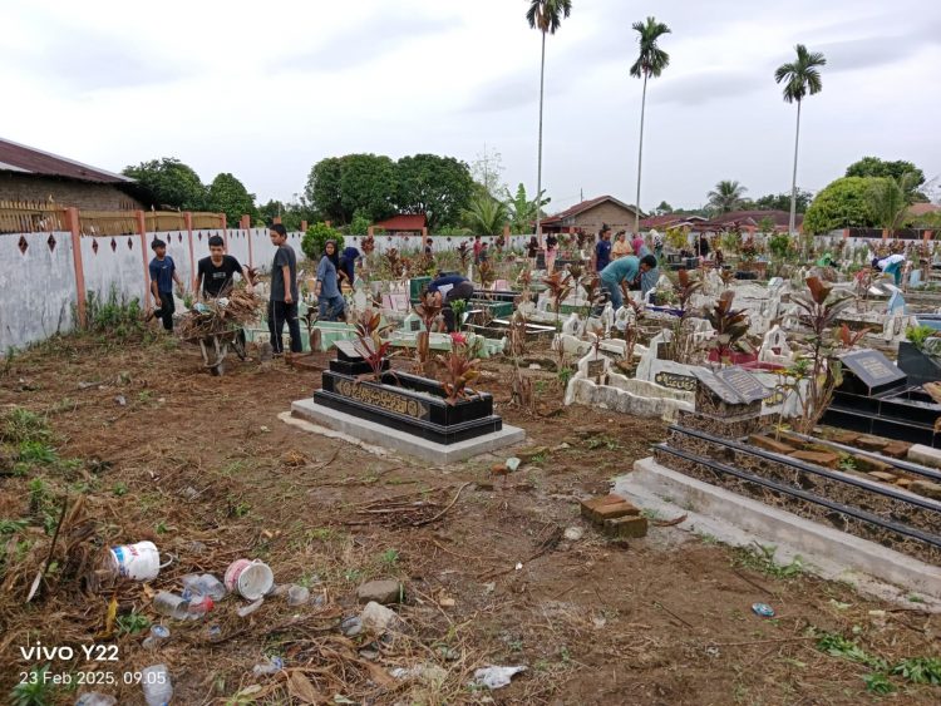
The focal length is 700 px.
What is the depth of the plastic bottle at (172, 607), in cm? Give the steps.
Endpoints: (153, 598), (188, 612)
Actual span ≈ 17.5 cm
Span in the image = √((188 − 153)² + (612 − 598)²) = 38 px
Distance from the camera = focal length × actual span / span in the image = 700 × 17.5 / 38 = 322.4 cm
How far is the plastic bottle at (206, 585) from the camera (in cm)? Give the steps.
Endpoints: (182, 583), (225, 589)
Actual span ≈ 21.6 cm
Span in the image = √((225 − 182)² + (589 − 583)²) = 43 px
Distance from the camera = focal length × actual span / span in the image = 700 × 21.6 / 43 = 351.6 cm
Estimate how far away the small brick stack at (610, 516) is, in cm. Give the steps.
Endpoints: (590, 497), (643, 537)
Actual span ≈ 39.6 cm
Span in the image = √((643 − 590)² + (537 − 497)²) = 66 px
Distance from the camera = focal length × actual span / span in the image = 700 × 39.6 / 66 = 420.0 cm
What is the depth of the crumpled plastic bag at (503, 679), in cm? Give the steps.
Endpoints: (474, 672), (523, 672)
Actual span ≈ 20.0 cm
Span in the image = 523 − 474 = 49 px
Distance from the camera = focal length × actual span / span in the image = 700 × 20.0 / 49 = 285.7 cm
